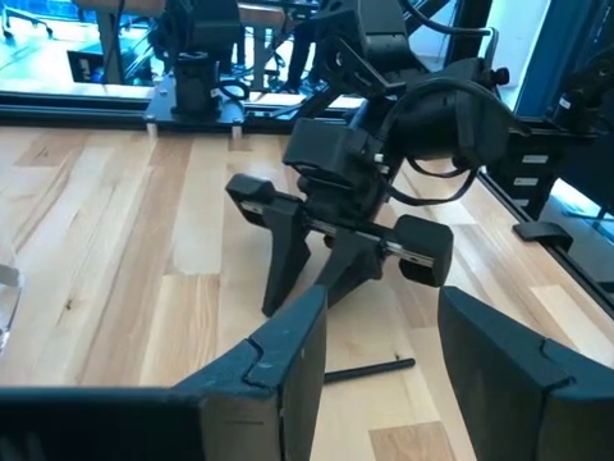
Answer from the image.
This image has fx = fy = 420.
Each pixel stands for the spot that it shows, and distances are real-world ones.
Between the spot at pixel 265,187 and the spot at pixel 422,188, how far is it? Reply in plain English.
approx 23 cm
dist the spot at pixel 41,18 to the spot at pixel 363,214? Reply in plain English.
About 462 cm, straight-line.
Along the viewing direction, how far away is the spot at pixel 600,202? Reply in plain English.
Somewhere near 217 cm.
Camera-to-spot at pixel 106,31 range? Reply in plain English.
Around 167 cm.
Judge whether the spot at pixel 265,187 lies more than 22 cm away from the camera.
Yes.
